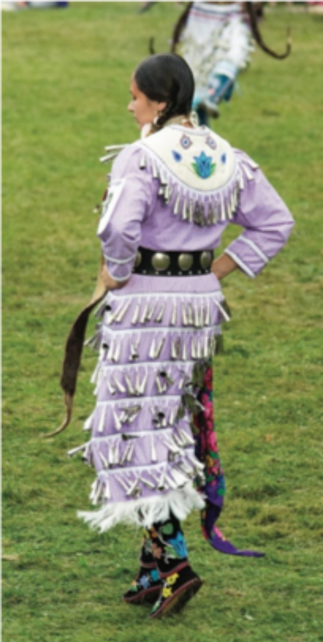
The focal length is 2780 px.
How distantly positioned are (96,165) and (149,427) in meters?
15.8

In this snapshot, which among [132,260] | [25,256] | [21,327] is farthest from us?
[25,256]

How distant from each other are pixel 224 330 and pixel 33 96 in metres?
13.7

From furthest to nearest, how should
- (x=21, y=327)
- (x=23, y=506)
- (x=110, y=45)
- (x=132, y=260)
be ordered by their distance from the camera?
1. (x=110, y=45)
2. (x=21, y=327)
3. (x=23, y=506)
4. (x=132, y=260)

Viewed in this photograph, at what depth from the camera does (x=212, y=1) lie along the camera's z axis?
19844mm

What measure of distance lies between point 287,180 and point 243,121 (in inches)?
174

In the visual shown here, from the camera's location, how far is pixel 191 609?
348 inches

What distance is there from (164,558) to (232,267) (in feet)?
3.10

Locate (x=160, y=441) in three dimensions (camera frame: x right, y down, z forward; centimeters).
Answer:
(0, 36, 838)

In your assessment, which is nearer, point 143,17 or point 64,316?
point 64,316

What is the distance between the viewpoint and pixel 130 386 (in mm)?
8312

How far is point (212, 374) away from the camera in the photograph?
10.1 m

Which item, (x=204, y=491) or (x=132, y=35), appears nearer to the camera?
(x=204, y=491)

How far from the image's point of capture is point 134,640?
8398 mm

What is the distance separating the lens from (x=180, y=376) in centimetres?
848

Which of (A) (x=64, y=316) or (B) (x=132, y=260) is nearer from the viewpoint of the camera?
(B) (x=132, y=260)

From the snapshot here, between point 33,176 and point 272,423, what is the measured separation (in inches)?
435

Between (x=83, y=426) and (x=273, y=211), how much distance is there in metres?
3.61

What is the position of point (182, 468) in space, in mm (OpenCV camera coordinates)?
(63, 450, 8477)

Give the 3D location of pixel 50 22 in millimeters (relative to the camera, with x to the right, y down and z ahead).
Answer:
(-1476, -3978, 37000)

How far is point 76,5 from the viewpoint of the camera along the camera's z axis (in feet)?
131

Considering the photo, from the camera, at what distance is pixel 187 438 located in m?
8.53

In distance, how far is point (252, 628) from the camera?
8.52m
